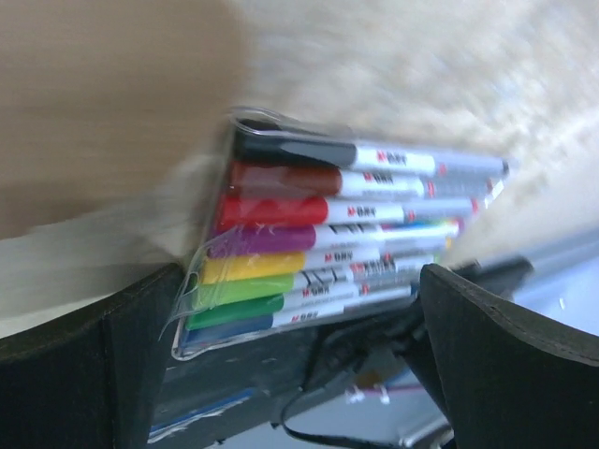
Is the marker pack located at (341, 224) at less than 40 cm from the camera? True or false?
True
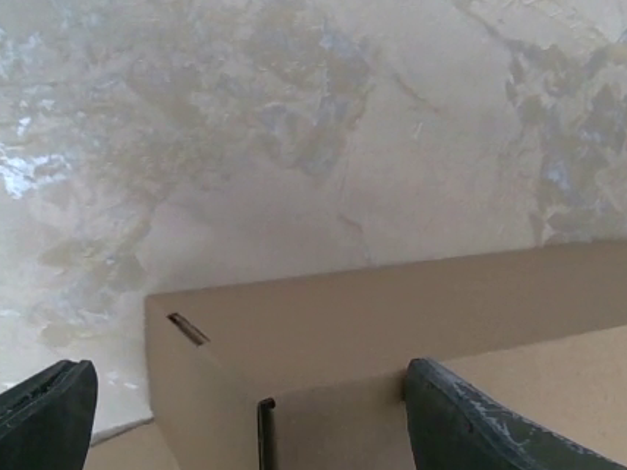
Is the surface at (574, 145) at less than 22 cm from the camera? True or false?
False
